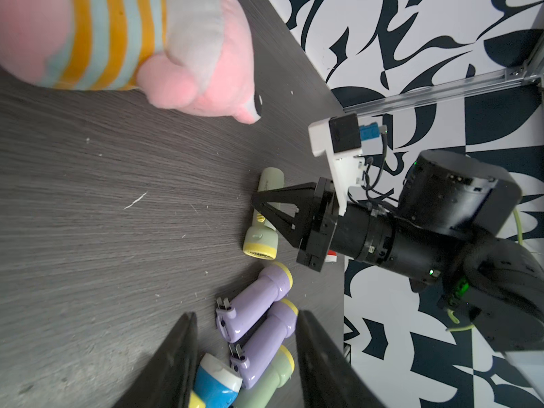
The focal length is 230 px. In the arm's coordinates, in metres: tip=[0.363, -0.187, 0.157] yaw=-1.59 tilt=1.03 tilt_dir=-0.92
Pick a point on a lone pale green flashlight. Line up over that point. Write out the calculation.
Lone pale green flashlight: at (261, 236)
Going straight down, the gripper lands at: (103, 275)
Error right in the image ~ 0.175 m
Error up in the image ~ 0.020 m
Image right, in the arm's axes = (cos(yaw), sin(yaw)) = (cos(-1.59), sin(-1.59)) = (-0.019, -1.000)
Image up, in the arm's axes = (-sin(yaw), cos(yaw)) = (1.000, -0.019)
Move = error right * image right + error up * image up = 0.175 * (-0.019, -1.000) + 0.020 * (1.000, -0.019) = (0.017, -0.175) m
New position = tip + move = (0.363, -0.187) + (0.017, -0.175) = (0.380, -0.362) m
Distance to move = sqrt(0.017**2 + (-0.175)**2) = 0.176 m
Lined up to begin with (within 0.02 m)? 0.176 >= 0.02, so no
